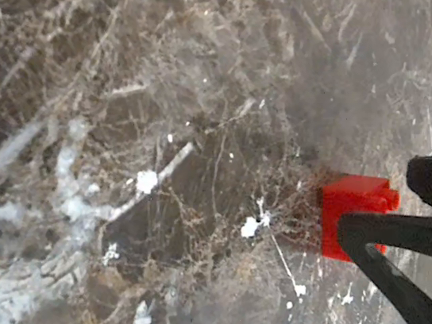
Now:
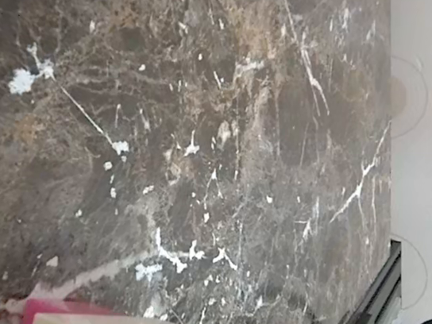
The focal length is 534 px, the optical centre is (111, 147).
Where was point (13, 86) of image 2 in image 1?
[244, 231]
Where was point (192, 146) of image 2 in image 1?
[348, 296]
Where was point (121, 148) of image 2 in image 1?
[300, 291]
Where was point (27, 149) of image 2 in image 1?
[242, 283]
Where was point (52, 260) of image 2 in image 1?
out of view
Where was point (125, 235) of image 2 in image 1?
out of view
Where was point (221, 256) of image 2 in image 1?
out of view
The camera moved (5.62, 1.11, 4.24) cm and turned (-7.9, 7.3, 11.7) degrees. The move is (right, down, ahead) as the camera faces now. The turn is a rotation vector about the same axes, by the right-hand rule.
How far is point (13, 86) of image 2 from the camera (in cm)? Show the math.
Same point in image 1: (244, 231)
Lens distortion: small, but non-square pixels can throw off triangulation
Estimated depth ≈ 16.5 cm
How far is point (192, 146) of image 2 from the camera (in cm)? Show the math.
Same point in image 1: (348, 296)
Lens distortion: small, but non-square pixels can throw off triangulation
Estimated depth ≈ 25.6 cm
